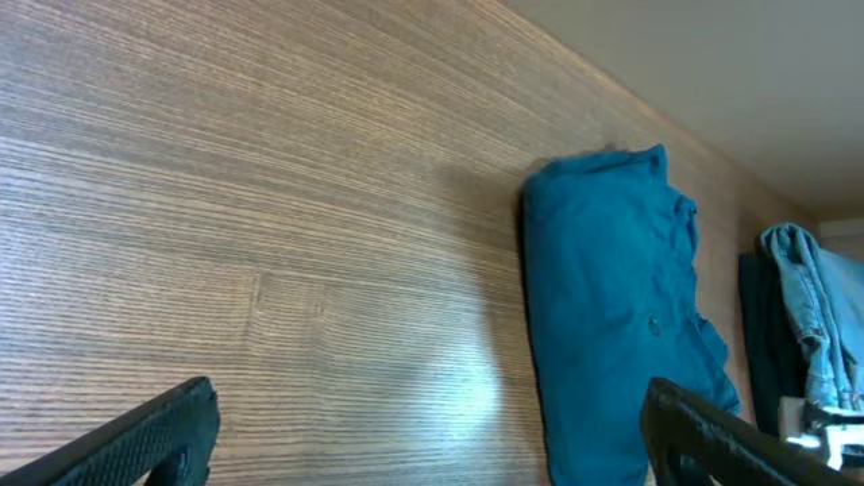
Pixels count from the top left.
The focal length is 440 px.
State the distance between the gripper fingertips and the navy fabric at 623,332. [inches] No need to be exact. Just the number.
10
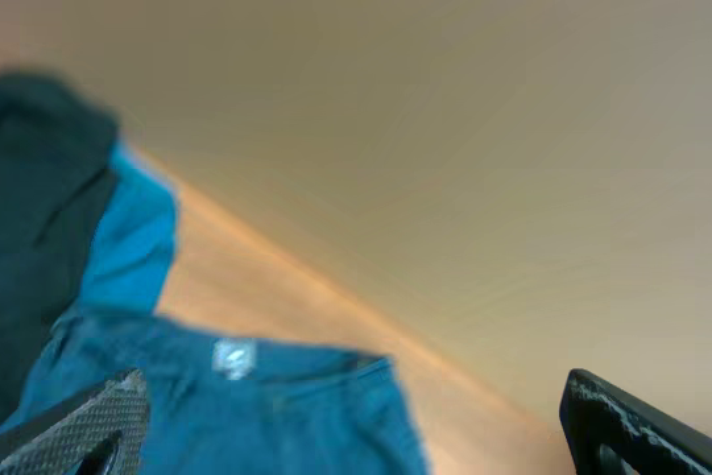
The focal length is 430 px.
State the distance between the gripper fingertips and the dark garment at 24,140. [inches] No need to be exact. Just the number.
17
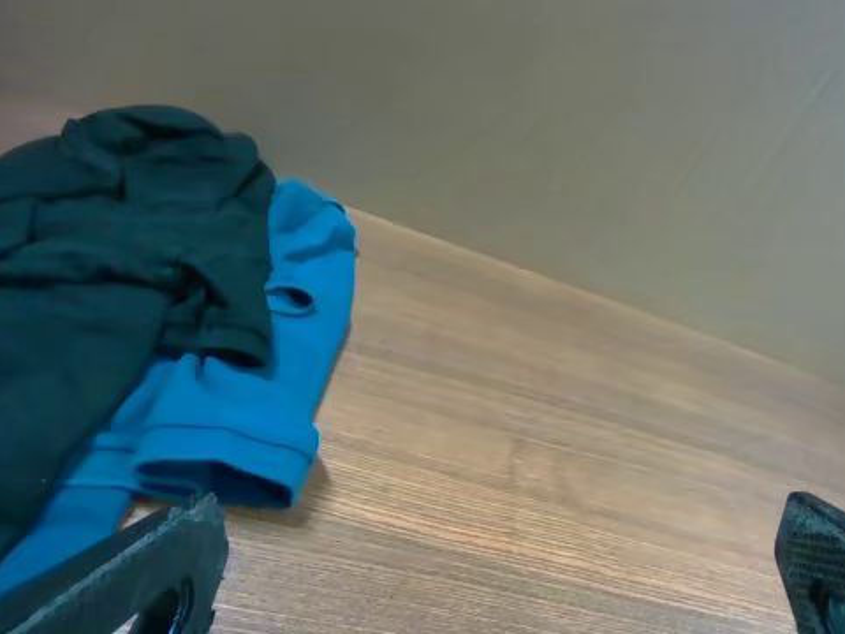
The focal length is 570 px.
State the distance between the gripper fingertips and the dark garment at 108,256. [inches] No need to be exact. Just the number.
13
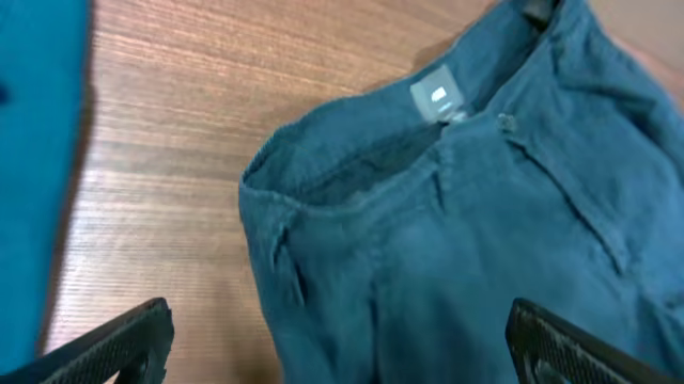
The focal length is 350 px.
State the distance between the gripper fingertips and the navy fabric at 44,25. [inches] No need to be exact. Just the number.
7
